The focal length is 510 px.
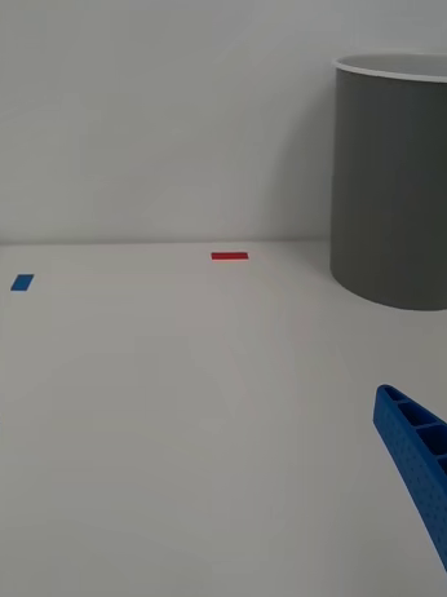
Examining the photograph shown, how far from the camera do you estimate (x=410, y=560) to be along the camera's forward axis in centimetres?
30.0

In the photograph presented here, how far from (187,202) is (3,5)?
0.30 meters

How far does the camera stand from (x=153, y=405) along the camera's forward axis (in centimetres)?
40.1

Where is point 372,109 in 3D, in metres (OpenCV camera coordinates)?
(0.132, -0.168, 0.447)

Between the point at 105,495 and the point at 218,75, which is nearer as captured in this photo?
the point at 105,495

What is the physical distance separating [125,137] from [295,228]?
24.6 cm

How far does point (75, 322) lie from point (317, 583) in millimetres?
317

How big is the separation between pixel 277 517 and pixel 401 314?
11.13 inches

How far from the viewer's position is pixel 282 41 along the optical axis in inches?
21.62

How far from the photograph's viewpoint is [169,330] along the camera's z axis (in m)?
0.49

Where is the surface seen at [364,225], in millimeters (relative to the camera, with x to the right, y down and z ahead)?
(140, -73, 511)

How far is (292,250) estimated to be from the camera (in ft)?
2.14

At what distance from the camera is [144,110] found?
574 millimetres

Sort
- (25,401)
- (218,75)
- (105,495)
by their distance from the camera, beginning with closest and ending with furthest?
(105,495), (25,401), (218,75)

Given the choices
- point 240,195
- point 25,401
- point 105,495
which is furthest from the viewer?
point 240,195

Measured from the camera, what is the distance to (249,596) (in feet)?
0.90

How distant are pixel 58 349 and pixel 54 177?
251mm

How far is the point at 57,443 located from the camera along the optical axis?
0.36 m

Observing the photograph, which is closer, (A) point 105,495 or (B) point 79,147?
(A) point 105,495

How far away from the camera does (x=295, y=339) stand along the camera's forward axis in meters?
0.48

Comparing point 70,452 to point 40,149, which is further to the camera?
point 40,149

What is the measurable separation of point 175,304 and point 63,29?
323 mm

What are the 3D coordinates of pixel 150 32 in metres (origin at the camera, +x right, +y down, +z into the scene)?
(-0.079, -0.291, 0.531)
